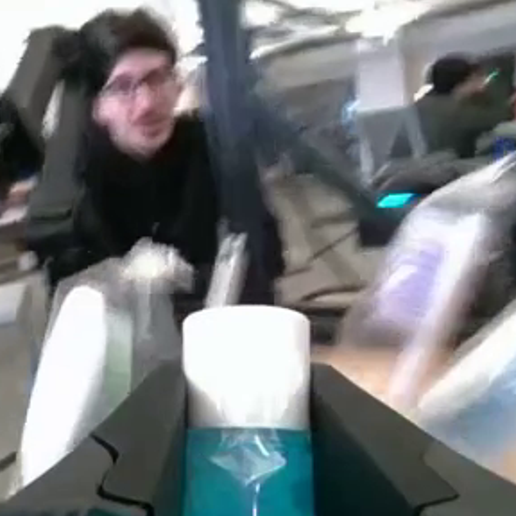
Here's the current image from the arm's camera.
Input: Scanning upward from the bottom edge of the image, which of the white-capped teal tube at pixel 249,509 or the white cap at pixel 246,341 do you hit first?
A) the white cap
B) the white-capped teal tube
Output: B
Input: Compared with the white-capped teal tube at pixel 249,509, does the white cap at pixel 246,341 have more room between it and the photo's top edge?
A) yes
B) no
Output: B
